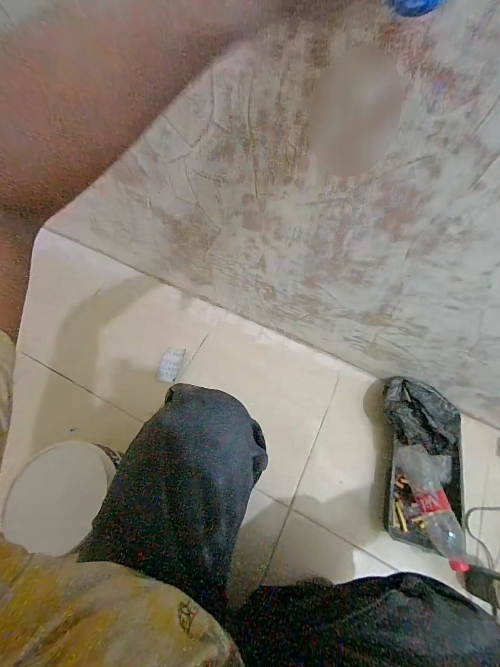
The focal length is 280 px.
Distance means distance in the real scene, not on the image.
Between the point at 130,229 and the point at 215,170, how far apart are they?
41.3 cm

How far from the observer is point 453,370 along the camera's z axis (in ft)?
2.094

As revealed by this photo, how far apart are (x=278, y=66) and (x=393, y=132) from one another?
0.511ft

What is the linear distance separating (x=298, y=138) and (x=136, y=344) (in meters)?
0.748

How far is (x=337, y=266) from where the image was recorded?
549mm

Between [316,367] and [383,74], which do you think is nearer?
[383,74]

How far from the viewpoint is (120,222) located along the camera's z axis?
79.8 cm

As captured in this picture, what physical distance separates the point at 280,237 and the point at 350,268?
5.73 inches

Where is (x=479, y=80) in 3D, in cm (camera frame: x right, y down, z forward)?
(21.8, -23.9, 26.7)

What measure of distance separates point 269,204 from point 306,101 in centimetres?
16.3

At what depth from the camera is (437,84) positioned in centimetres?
28.3

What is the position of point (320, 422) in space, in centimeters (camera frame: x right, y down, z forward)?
(18.9, 23.9, 75.8)

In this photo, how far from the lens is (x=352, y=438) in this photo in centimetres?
74.3

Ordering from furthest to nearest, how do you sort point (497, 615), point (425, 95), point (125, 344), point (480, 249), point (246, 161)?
point (125, 344), point (497, 615), point (246, 161), point (480, 249), point (425, 95)

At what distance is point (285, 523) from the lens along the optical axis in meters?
0.649

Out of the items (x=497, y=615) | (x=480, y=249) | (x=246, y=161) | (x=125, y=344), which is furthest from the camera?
(x=125, y=344)

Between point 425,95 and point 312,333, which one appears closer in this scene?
point 425,95

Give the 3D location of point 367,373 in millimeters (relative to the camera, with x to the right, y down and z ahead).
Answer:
(334, 114, 800)

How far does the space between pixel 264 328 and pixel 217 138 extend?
0.538 metres

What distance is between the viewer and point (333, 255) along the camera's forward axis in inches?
20.84

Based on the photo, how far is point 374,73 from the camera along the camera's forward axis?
30.0cm

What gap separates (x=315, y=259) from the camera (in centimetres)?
55.6
